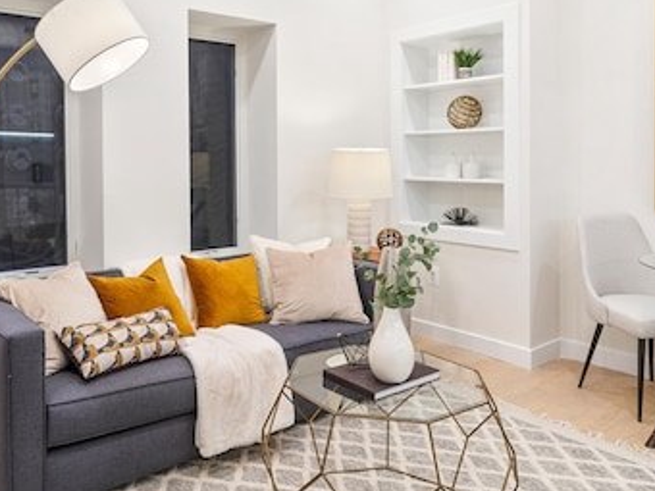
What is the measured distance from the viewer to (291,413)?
110 inches

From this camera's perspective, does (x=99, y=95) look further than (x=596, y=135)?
No

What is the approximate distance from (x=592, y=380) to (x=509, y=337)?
0.49m

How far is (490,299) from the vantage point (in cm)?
402

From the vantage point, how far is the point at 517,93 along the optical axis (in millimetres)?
3705

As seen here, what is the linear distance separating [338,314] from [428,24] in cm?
216

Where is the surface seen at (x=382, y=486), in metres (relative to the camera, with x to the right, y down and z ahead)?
(0.20, 0.90, 2.49)

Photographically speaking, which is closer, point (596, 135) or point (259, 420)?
point (259, 420)

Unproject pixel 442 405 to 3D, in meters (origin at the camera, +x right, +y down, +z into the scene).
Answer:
(0.35, 0.49, 2.04)

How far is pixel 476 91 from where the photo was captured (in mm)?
4152

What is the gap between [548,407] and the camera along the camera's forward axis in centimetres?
329

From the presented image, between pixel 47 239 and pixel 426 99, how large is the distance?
2.74 m

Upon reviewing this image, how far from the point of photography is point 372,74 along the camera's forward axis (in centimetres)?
442

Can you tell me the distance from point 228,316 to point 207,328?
0.12 meters

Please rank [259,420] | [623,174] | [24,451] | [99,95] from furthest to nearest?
[623,174]
[99,95]
[259,420]
[24,451]

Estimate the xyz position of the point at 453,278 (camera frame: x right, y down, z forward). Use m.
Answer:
(0.82, 0.20, 4.21)

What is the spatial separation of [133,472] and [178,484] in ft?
0.59

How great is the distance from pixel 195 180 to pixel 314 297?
124cm

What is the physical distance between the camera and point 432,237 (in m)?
4.34

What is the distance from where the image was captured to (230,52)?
13.2ft

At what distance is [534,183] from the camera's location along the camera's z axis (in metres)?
3.74

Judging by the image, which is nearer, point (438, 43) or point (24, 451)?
point (24, 451)

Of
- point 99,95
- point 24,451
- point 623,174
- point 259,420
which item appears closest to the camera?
point 24,451
